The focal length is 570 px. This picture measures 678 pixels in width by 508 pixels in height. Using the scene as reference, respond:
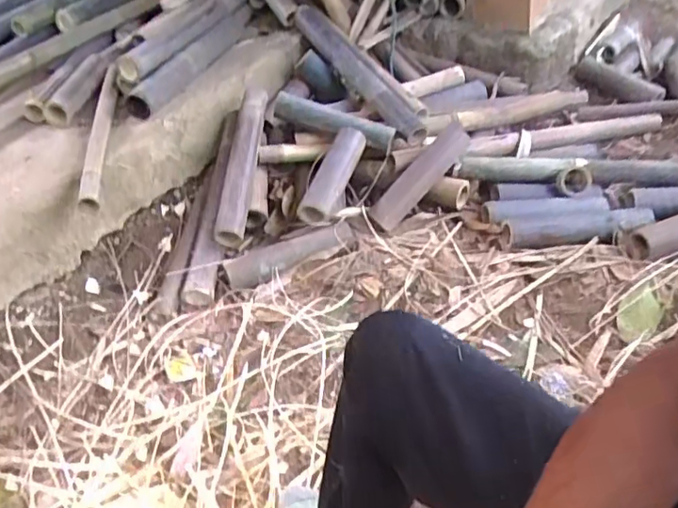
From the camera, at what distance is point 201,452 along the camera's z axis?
3.333 feet

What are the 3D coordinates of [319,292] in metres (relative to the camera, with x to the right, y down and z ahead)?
(-0.046, 0.092, 1.370)

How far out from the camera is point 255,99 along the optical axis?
1548 mm

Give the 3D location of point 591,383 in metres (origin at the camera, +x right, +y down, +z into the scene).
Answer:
(0.464, 0.238, 1.047)

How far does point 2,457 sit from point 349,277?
0.786 meters

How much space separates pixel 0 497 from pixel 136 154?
0.796 metres

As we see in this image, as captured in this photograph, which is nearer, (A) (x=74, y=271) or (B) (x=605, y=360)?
(B) (x=605, y=360)

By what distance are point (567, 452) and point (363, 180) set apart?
1239 millimetres

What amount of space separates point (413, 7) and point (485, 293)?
1259 mm

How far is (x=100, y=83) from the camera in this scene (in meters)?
1.481

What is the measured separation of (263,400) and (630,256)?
0.919m

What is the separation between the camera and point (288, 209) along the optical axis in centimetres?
147.3

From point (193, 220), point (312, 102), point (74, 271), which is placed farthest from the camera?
point (312, 102)

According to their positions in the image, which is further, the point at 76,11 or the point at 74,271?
the point at 76,11

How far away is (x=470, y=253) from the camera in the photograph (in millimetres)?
1415

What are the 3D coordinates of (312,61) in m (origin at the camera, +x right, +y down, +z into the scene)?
(-0.086, -0.617, 1.828)

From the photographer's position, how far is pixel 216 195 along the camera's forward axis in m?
1.414

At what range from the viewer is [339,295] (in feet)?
4.346

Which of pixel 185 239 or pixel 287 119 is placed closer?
pixel 185 239

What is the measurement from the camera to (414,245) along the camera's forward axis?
1447 mm

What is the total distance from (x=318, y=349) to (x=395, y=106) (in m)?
0.840

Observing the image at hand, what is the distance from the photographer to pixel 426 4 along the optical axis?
2129 millimetres

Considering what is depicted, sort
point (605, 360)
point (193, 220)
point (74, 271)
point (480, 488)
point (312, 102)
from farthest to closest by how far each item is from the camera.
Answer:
point (312, 102)
point (193, 220)
point (74, 271)
point (605, 360)
point (480, 488)
